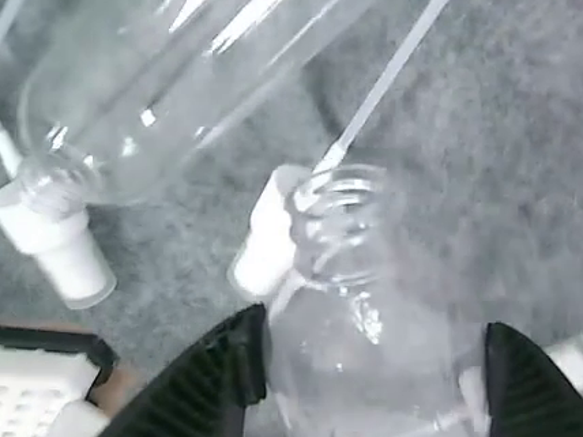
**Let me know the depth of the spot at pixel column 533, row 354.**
Seen from the camera, the spot at pixel column 533, row 354 lies at a depth of 11.4 cm.

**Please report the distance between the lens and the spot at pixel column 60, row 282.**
The depth of the spot at pixel column 60, row 282 is 20.3 cm.

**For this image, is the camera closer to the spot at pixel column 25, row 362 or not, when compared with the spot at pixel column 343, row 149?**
No.

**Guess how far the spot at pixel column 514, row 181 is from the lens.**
Looking through the camera, the spot at pixel column 514, row 181 is about 17.7 cm away.

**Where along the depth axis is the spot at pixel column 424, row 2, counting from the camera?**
The range from the camera to the spot at pixel column 424, row 2 is 16.1 cm.

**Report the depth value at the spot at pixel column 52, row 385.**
The depth of the spot at pixel column 52, row 385 is 22.7 cm.

